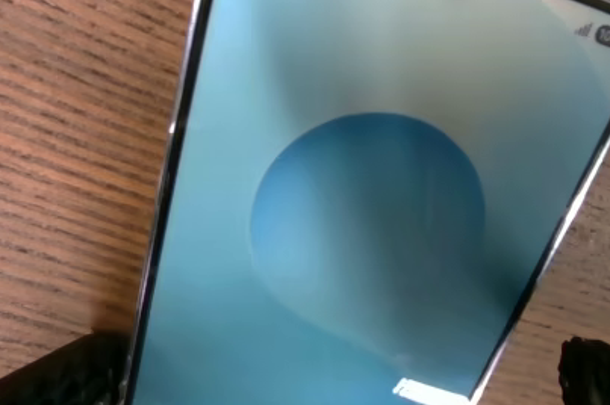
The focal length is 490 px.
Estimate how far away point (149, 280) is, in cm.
8.9
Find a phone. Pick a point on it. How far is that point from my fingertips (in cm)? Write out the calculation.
Where the fingertips would meet: pixel (344, 362), depth ≈ 9.5 cm
Phone: pixel (410, 79), depth ≈ 7.8 cm
Forward = object depth − fingertip depth = 7.8 − 9.5 = -1.7 cm
Right of the fingertips ≈ 1.1 cm
Down from the fingertips ≈ -5.1 cm
Distance = √(forward² + right² + down²) = √((-1.7)² + 1.1² + (-5.1)²) = 5.5 cm
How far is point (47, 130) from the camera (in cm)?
8.0
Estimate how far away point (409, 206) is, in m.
0.087
